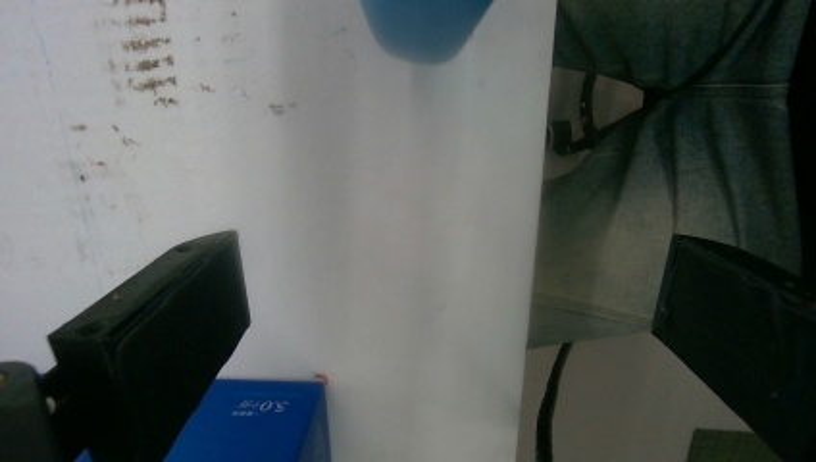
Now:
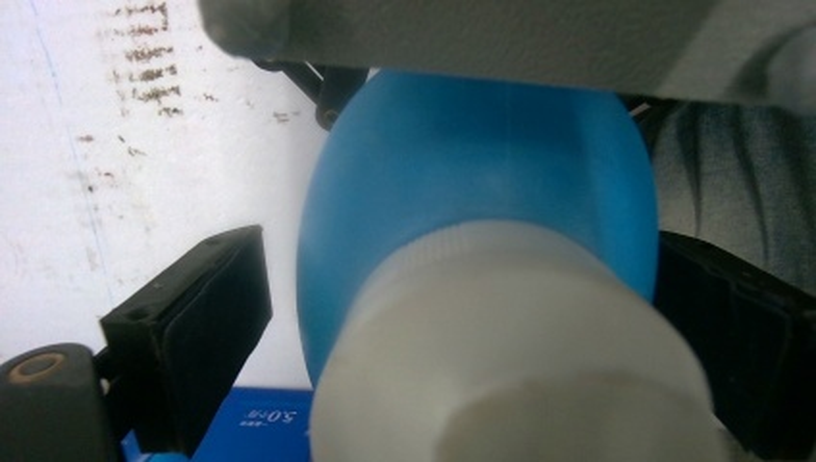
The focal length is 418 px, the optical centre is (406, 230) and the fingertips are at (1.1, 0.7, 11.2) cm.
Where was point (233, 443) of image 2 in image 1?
[221, 436]
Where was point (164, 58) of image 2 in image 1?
[161, 49]
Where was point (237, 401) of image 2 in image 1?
[228, 392]
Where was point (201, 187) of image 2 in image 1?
[194, 177]
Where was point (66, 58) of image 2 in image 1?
[61, 47]
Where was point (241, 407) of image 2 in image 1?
[232, 397]
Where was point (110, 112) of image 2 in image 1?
[105, 101]
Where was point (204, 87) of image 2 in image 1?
[201, 78]
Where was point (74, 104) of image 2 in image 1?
[68, 93]
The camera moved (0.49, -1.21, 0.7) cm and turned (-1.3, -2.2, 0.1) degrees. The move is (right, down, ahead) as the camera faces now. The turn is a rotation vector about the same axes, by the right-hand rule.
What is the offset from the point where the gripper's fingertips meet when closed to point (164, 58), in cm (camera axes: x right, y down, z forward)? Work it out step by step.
Match in image 1: (161, 49)
Lens distortion: small
Corrected for the turn = (161, 49) rotated by (1.3, 2.2, -0.1) degrees = (179, 42)
Shift in y = 42 − 58 = -16 px
Pixels from centre = 42 − 230 = -188 px
Depth = (focal length × move down − pixels from centre × move ahead) / shift = (418 × (-1.21) − (-188) × 0.7) / (-16) = (-505.78 − (-131.6)) / (-16) = -374.18 / (-16) = 23.4 cm
Right of the camera ≈ -13.7 cm
Down from the camera ≈ -9.7 cm
From the fingertips = (right, down, depth) − fingertips = (-13.7, -9.7, 23.4) − (1.1, 0.7, 11.2) = (-14.8, -10.4, 12.2) cm
Would closing now pinch that exact spot? no
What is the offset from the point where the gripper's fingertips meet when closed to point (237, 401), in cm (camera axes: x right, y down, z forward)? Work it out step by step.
Match in image 1: (228, 392)
Lens distortion: small
Corrected for the turn = (228, 392) rotated by (1.3, 2.2, -0.1) degrees = (248, 379)
Shift in y = 379 − 401 = -22 px
Pixels from centre = 379 − 230 = 149 px
Depth = (focal length × move down − pixels from centre × move ahead) / shift = (418 × (-1.21) − 149 × 0.7) / (-22) = (-505.78 − 104.3) / (-22) = -610.08 / (-22) = 27.7 cm
Right of the camera = (x − centre x) × depth / focal length = (237 − 406) × 27.7 / 418 = -11.2 cm
Down from the camera = (y − centre y) × depth / focal length = (401 − 230) × 27.7 / 418 = 11.3 cm
From the fingertips = (right, down, depth) − fingertips = (-11.2, 11.3, 27.7) − (1.1, 0.7, 11.2) = (-12.3, 10.6, 16.5) cm
Would closing now pinch that exact spot? no
